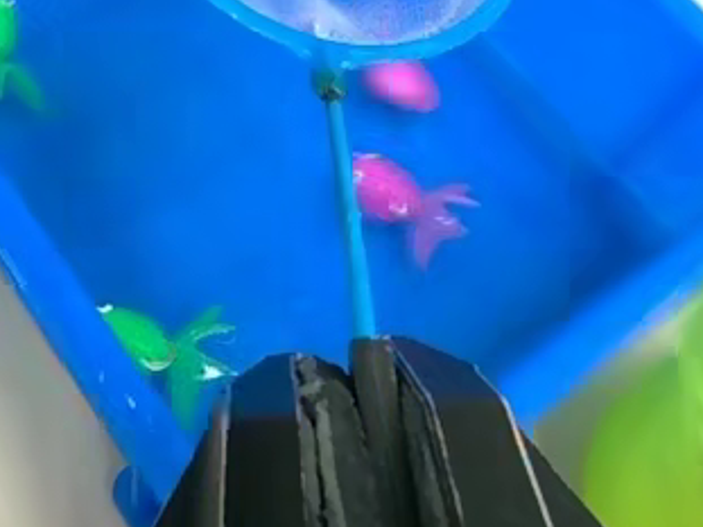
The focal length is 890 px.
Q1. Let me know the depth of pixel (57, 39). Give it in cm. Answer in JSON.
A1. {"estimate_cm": 25.0}

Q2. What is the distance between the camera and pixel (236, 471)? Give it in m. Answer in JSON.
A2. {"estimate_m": 0.068}

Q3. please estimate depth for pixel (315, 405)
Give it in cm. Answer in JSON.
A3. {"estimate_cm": 7.7}

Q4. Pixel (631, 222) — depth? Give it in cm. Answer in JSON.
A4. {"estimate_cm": 28.3}

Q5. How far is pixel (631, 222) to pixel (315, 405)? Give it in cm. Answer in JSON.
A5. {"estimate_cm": 22.7}

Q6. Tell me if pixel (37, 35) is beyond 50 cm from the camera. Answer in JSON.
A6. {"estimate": false}

